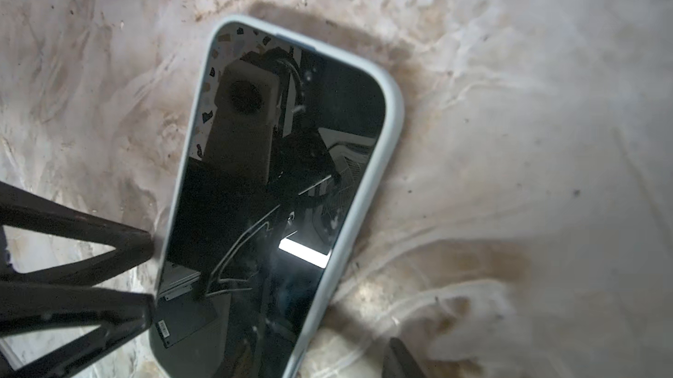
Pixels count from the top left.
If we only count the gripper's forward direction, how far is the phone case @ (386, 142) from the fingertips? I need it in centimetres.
1.7
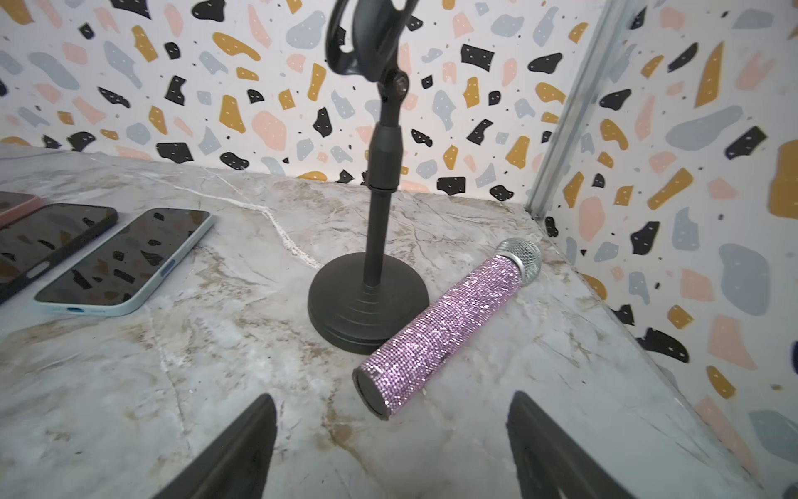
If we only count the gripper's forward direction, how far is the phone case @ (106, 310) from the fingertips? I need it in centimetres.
11.8
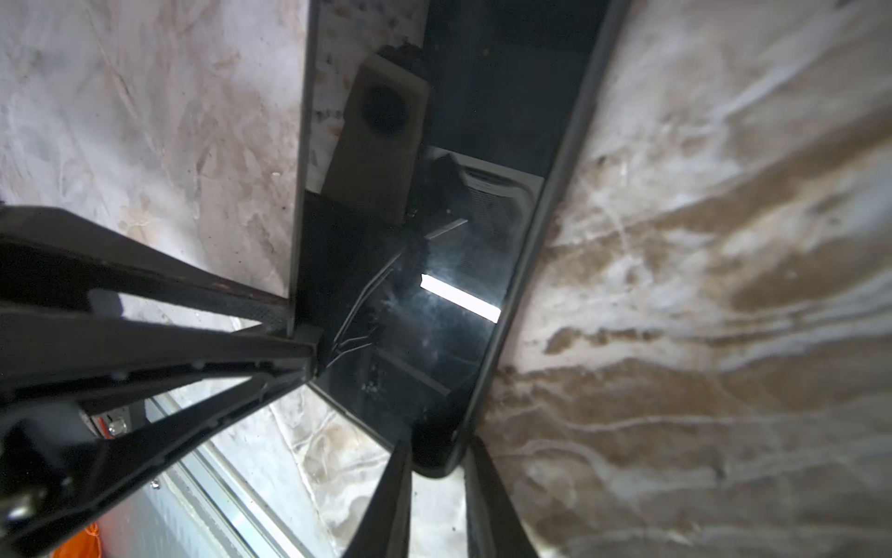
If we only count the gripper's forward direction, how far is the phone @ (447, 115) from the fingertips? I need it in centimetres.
2.6
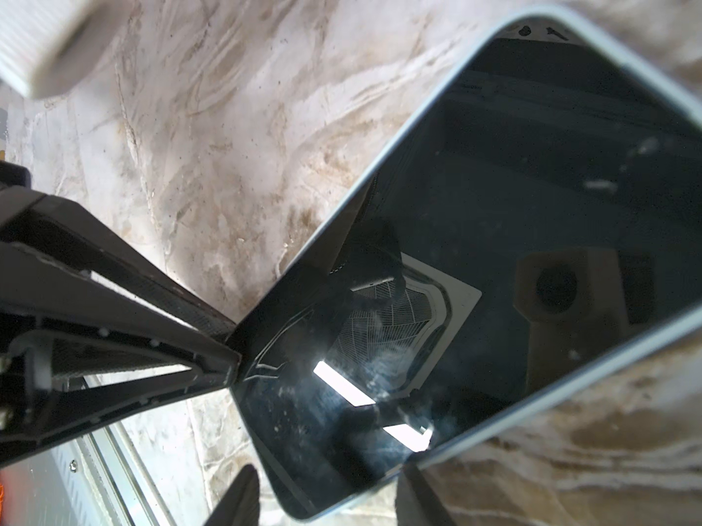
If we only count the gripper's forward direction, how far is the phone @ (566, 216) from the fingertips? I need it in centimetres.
1.5
